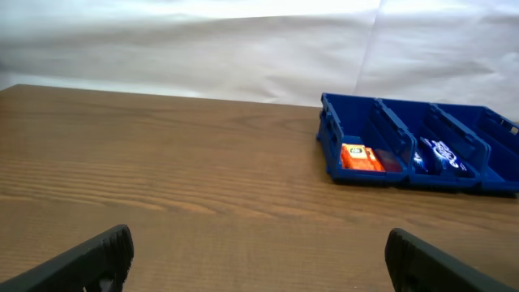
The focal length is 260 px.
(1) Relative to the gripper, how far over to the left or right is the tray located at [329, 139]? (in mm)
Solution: 97 mm right.
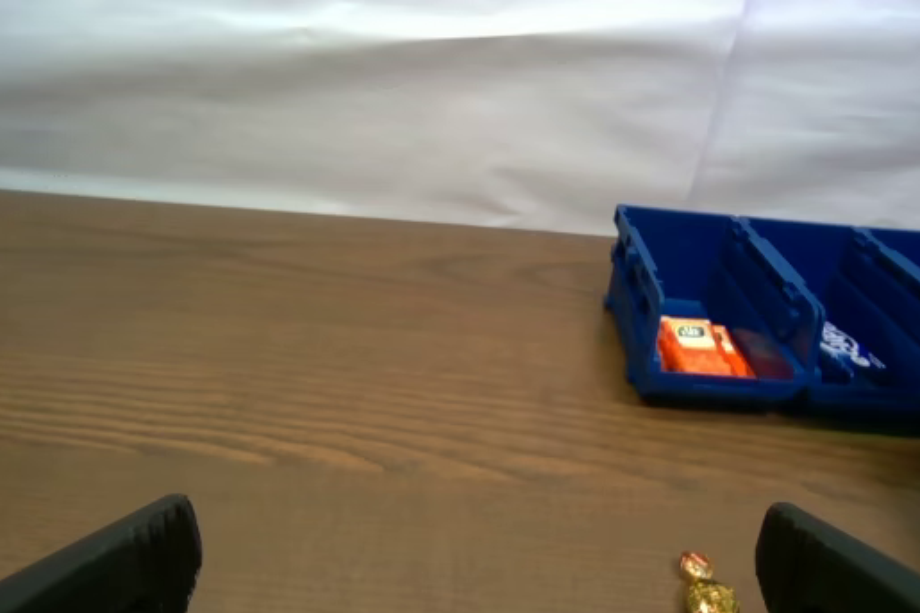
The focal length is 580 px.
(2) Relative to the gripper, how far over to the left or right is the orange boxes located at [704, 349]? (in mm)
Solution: 143 mm right.
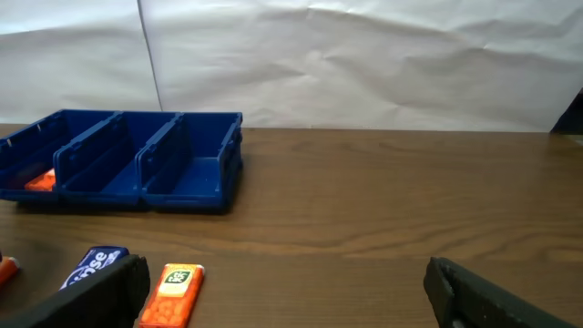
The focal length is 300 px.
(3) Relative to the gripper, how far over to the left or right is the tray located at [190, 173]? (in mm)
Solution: 160 mm left.
